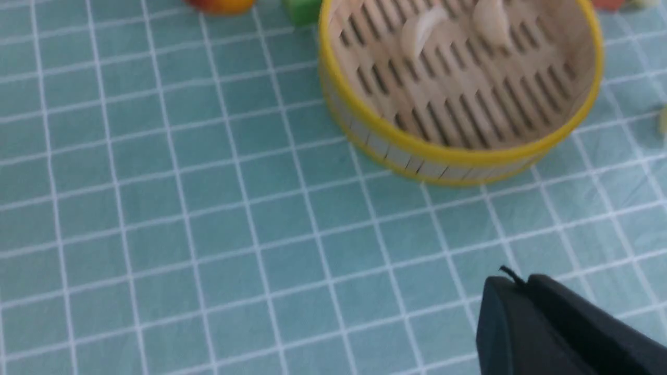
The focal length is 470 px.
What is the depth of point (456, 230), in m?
0.39
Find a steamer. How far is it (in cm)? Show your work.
Pixel: (458, 155)
Opposite edges: (323, 92), (597, 92)
Span in pixels = 597 − 323 = 274 px
Actual span ≈ 21.6 cm
Distance = focal length × actual span ÷ span in pixels = 470 × 21.6 ÷ 274 = 37.1 cm
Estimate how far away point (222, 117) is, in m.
0.41
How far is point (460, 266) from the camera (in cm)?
38.2
